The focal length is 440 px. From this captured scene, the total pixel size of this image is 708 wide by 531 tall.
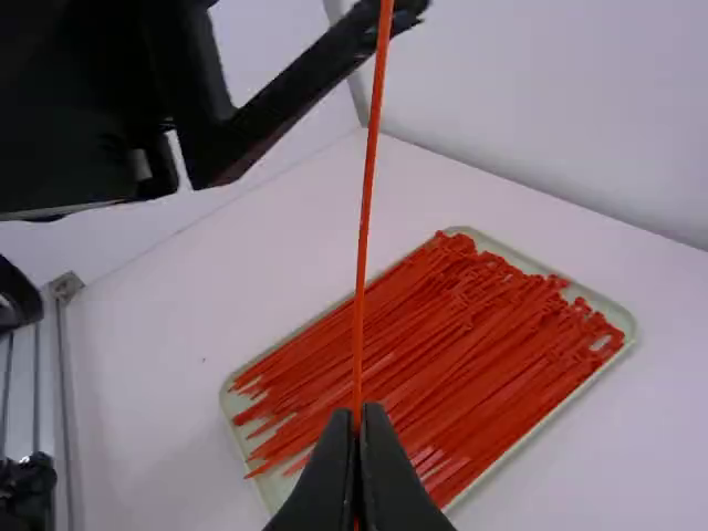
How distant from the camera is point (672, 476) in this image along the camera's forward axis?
318 mm

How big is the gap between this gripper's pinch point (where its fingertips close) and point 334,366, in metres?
0.38

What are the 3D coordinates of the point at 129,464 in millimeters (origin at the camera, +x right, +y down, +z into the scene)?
(-240, 206, 458)

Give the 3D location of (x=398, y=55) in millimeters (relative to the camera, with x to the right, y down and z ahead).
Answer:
(74, -367, 738)

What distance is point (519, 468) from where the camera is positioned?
1.151 feet

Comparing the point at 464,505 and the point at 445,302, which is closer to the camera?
the point at 464,505

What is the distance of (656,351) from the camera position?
39.0cm

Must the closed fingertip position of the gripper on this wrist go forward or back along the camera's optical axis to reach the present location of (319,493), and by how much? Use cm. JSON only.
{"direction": "back", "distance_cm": 3.5}

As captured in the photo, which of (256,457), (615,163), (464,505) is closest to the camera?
(464,505)

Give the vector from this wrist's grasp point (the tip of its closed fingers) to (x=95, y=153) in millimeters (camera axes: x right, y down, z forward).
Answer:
(-61, -62, 5)

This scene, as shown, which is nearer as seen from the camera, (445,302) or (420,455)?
(420,455)

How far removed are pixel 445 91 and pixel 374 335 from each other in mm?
433

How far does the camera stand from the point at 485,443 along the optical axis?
1.200 ft

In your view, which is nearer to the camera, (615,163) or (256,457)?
(256,457)

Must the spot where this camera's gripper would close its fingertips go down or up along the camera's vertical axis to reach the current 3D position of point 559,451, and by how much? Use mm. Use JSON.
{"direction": "down", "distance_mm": 113}

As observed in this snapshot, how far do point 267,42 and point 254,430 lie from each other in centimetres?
64.7

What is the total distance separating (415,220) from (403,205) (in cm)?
4.9

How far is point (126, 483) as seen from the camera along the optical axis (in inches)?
17.38

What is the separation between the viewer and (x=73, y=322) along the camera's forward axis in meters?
0.69

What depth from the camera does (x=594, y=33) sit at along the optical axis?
45.4cm

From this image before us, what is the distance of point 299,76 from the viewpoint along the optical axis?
104 mm

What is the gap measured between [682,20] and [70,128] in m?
0.50

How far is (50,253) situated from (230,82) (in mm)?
418

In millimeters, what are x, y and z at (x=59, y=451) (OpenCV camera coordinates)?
(-321, 196, 464)

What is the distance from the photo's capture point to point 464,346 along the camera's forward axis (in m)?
0.44

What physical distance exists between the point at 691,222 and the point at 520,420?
30.9 cm

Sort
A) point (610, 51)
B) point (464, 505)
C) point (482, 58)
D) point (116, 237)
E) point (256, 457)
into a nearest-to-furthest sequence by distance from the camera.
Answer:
point (464, 505) → point (256, 457) → point (610, 51) → point (482, 58) → point (116, 237)
